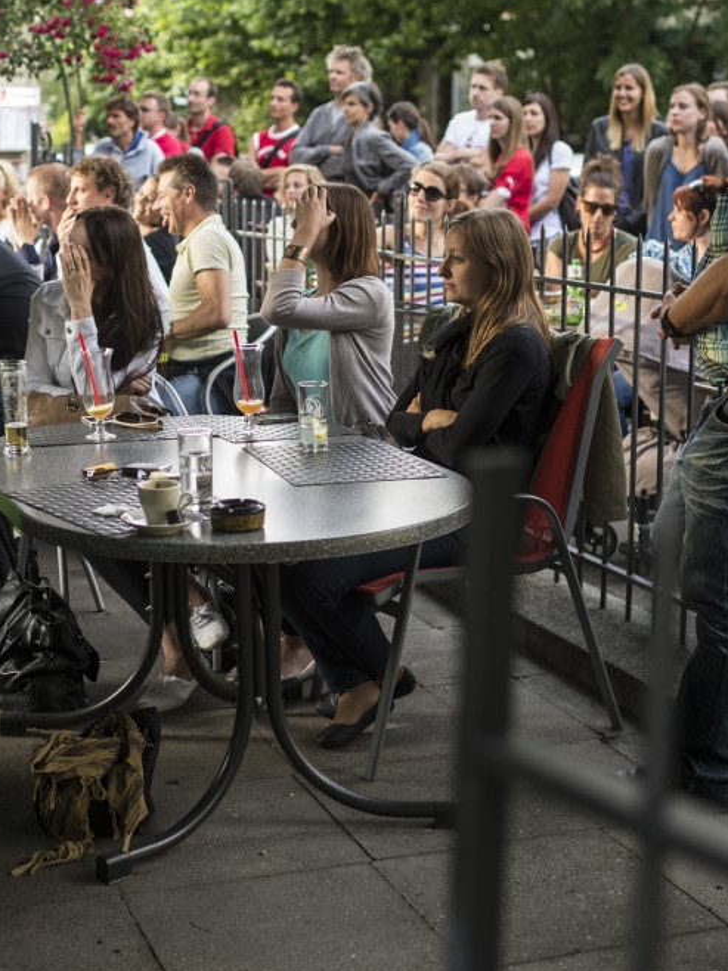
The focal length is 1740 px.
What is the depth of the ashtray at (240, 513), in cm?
403.5
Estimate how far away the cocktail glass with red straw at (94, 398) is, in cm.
546.9
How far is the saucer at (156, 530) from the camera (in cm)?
402.7
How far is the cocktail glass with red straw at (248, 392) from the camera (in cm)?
542.6
